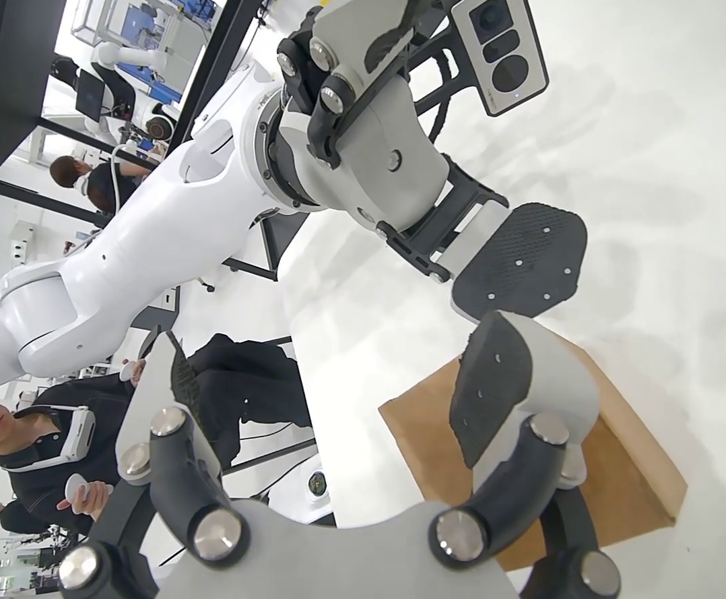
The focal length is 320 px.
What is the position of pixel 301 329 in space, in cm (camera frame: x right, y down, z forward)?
(-8.1, 4.1, 41.4)

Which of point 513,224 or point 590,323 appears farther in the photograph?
point 590,323

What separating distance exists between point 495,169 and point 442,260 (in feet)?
0.51

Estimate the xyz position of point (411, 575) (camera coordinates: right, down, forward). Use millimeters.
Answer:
(8, 48, 55)

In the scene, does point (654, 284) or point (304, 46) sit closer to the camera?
point (304, 46)

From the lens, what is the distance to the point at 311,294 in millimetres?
417

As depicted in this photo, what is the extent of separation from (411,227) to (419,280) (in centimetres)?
13.5

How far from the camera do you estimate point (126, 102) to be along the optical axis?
1756mm

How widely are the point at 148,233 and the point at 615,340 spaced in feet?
1.06

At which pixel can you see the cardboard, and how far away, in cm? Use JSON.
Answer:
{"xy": [625, 463], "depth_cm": 11.7}

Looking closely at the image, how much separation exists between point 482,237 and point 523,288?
0.03 meters

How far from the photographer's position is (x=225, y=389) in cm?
84.7

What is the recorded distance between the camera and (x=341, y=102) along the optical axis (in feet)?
0.31

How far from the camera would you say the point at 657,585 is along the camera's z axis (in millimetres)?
141

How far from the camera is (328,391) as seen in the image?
346mm

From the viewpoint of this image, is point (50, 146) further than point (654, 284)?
Yes

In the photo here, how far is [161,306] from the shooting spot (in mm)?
2443

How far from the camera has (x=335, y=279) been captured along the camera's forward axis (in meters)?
0.39
